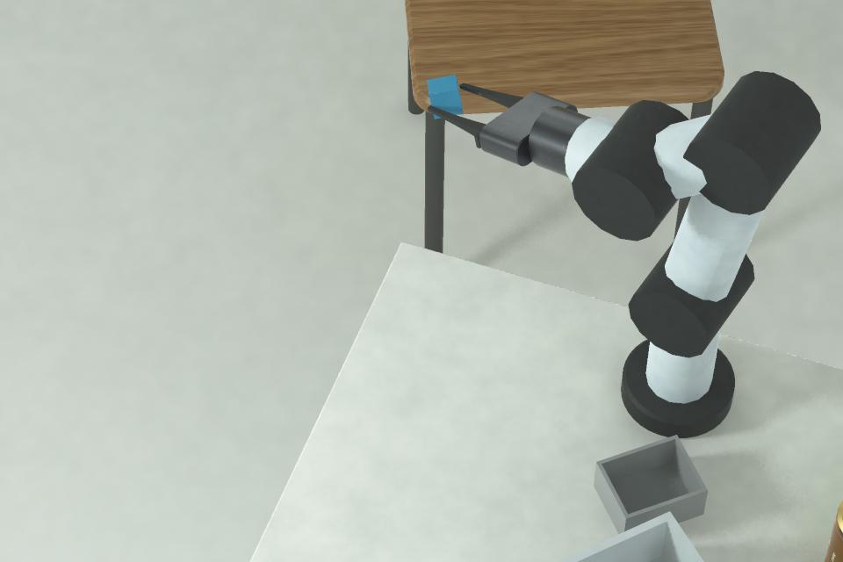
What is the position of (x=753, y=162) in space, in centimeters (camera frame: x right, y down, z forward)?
(32.3, -11.6, 236.2)

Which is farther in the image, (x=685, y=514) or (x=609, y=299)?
(x=609, y=299)

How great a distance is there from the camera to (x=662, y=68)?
342.2 cm

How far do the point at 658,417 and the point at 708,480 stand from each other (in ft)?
0.297

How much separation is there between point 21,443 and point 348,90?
0.841m

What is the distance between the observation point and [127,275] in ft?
12.390

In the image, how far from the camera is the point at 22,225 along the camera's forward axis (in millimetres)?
3836

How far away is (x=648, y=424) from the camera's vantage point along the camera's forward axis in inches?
109.16

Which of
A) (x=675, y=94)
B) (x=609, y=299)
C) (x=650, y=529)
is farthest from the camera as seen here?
(x=609, y=299)

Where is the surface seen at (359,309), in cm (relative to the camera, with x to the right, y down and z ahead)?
(-9.5, 4.4, 373.7)

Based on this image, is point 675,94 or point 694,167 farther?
point 675,94

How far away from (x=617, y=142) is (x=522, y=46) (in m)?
1.021

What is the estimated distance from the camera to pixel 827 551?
2.652 m

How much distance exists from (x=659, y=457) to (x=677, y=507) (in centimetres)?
7.8

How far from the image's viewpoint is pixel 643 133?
8.026 feet

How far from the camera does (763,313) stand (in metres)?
3.734

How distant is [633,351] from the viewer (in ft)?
9.224
